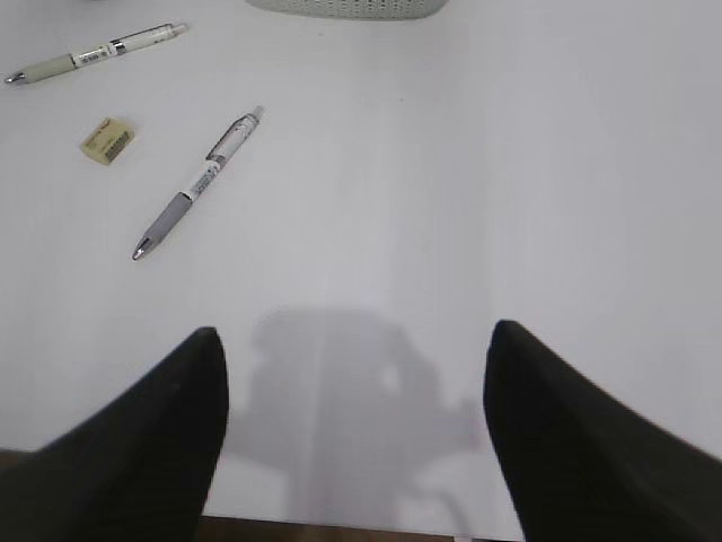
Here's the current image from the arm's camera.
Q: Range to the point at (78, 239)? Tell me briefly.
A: 14.8 in, roughly.
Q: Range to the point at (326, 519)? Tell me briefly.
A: 11.6 in, roughly.
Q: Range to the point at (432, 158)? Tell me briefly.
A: 15.9 in, roughly.
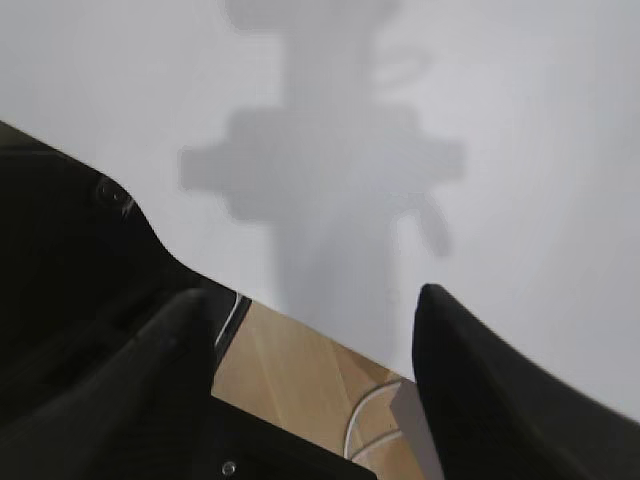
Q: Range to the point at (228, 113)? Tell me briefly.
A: 10.0 in, roughly.
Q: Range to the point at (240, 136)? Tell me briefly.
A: 10.0 in, roughly.
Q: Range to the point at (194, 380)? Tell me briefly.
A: 4.0 in, roughly.
